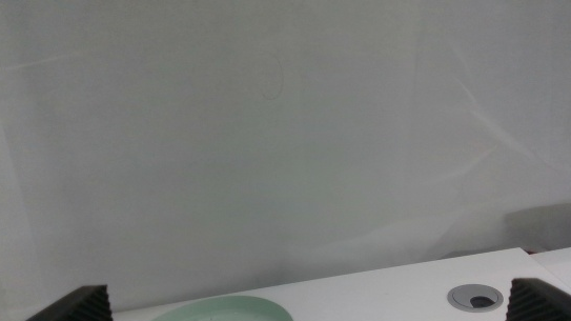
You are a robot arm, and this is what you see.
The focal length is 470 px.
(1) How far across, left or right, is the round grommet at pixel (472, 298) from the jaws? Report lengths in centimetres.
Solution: 18.7 cm to the right
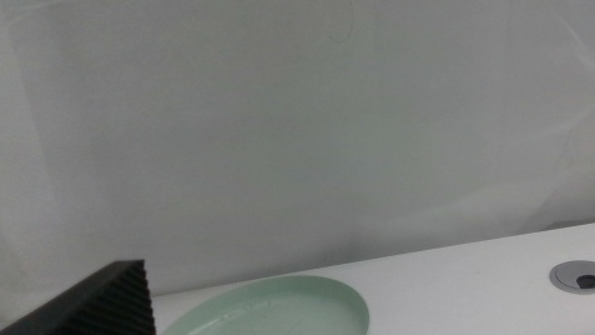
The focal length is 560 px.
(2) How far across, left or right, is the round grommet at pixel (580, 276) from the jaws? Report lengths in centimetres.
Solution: 18.8 cm to the right
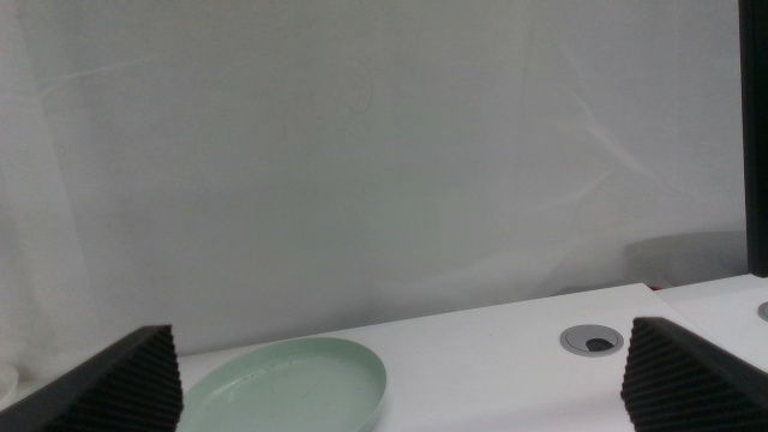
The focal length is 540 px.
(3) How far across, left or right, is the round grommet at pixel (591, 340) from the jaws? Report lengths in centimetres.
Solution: 18.9 cm to the right
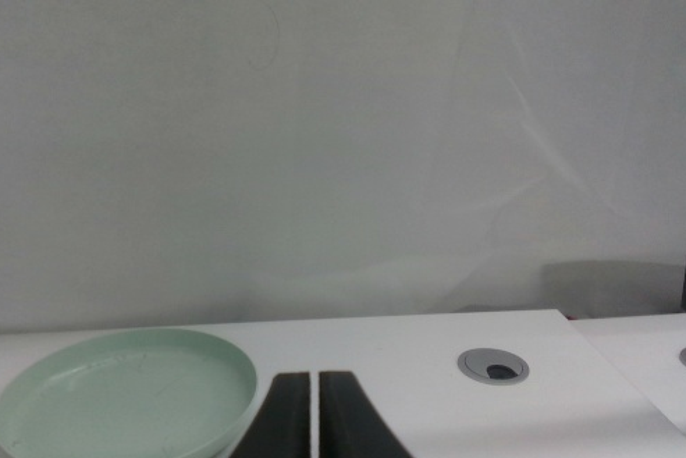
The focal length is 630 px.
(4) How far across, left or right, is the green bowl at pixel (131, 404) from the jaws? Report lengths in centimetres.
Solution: 12.7 cm to the left
